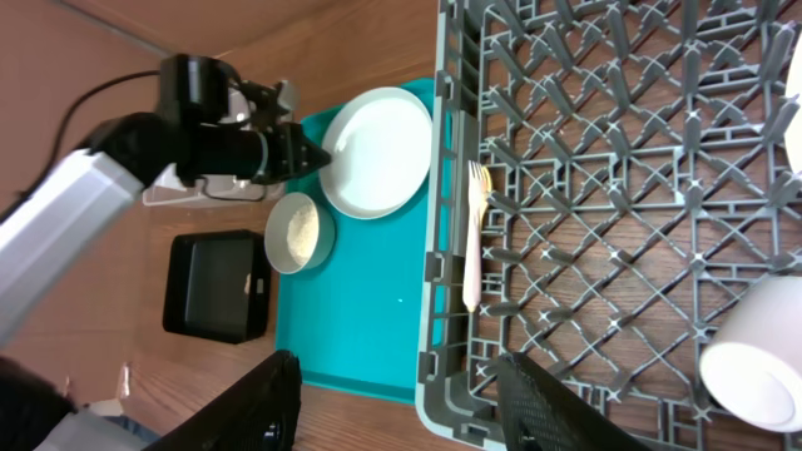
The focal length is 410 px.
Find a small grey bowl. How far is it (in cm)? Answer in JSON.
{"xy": [293, 201], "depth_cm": 62.7}
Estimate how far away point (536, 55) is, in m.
0.452
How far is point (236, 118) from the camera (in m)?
0.498
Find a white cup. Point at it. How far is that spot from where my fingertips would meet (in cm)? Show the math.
Where the fingertips would meet: pixel (396, 372), depth ≈ 9.5 cm
White cup: pixel (749, 362), depth ≈ 23.8 cm
Forward = object depth - fingertip depth = 23.8 - 9.5 = 14.3 cm
Right of the fingertips ≈ 20.8 cm
Down from the fingertips ≈ 4.7 cm
Straight-line distance = √(forward² + right² + down²) = √(14.3² + 20.8² + 4.7²) = 25.7 cm
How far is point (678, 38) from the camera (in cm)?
37.8
